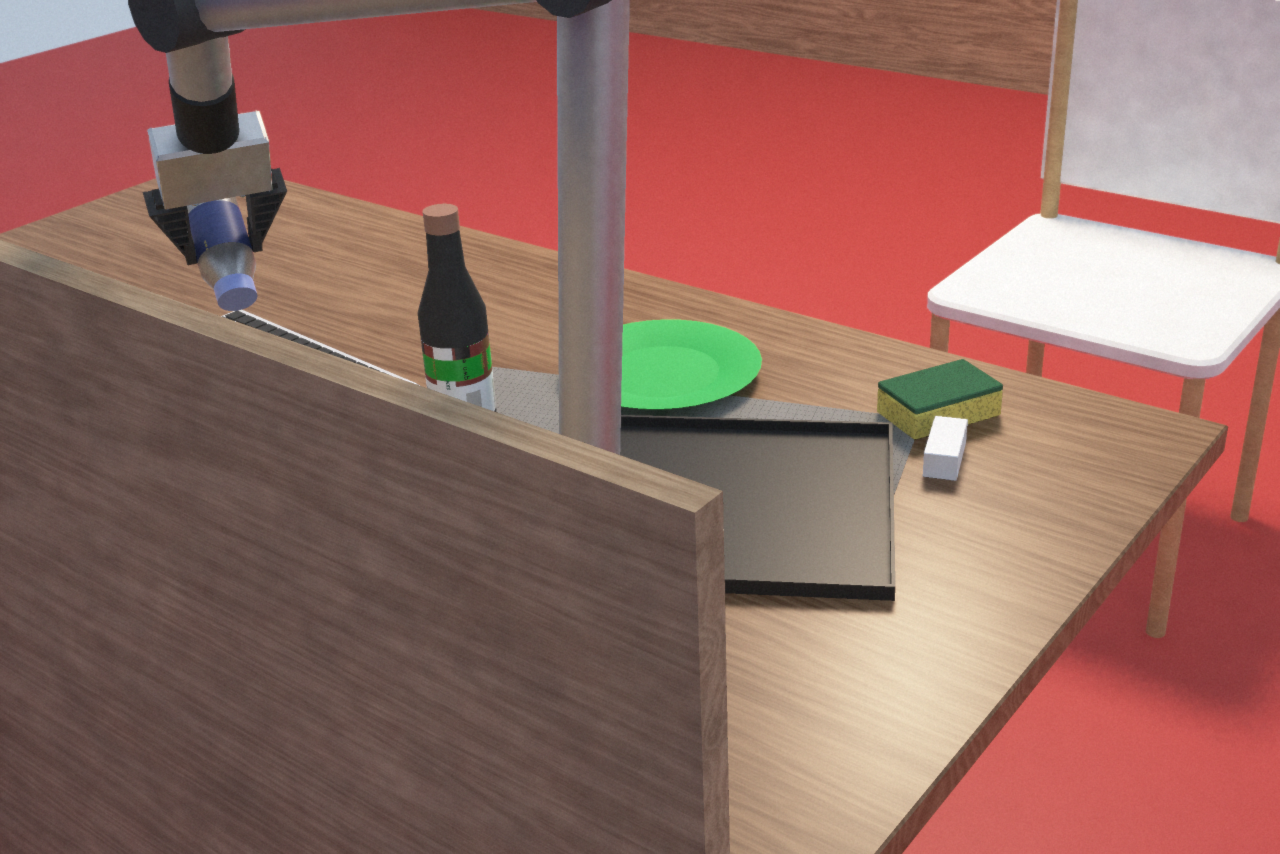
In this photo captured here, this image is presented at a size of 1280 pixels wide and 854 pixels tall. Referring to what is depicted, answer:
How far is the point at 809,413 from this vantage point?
4.580ft

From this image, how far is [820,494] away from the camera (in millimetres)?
1264

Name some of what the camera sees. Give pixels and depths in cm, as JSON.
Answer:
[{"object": "box", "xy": [945, 448], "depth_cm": 128.1}]

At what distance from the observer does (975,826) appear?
1887 millimetres

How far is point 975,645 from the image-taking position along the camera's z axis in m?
1.081

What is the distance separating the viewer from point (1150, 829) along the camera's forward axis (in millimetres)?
1869

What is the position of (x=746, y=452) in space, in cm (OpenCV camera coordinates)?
(9.6, 2.3, 133.2)

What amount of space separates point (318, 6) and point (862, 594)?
58.2 cm

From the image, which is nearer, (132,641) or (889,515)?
(132,641)

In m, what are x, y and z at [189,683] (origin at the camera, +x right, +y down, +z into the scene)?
(-0.290, 0.165, 0.954)

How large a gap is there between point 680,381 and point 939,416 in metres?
0.263

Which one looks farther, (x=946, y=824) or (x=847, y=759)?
(x=946, y=824)

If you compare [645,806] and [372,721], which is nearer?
[645,806]

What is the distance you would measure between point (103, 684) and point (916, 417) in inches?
28.10

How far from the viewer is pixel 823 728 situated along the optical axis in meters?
1.009

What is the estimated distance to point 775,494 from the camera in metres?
1.267

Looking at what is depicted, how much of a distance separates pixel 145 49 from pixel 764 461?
16.001 ft

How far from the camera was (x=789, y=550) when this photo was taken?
119.2 cm
